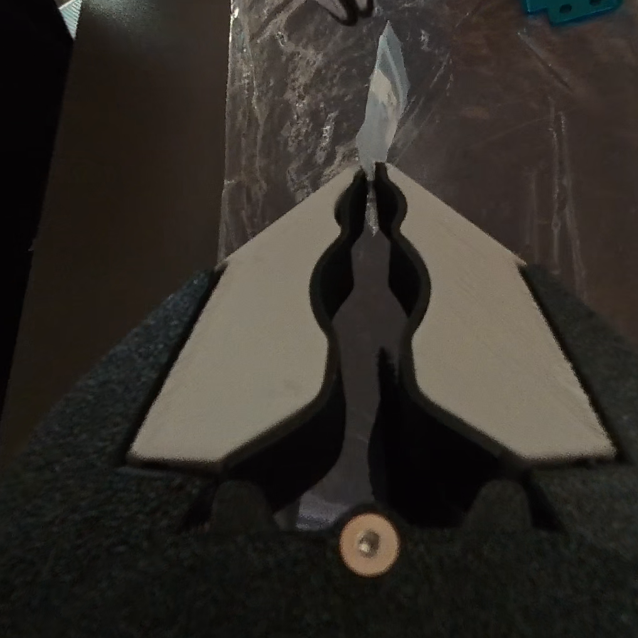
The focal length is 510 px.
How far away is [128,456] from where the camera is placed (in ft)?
0.24

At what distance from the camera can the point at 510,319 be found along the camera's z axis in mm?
82

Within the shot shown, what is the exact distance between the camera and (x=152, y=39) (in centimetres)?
25.8

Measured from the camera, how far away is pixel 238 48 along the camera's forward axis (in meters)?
0.23

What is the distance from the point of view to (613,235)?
144 millimetres

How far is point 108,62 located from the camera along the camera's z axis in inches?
10.71

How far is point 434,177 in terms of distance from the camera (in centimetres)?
17.4

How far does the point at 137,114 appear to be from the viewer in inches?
9.97
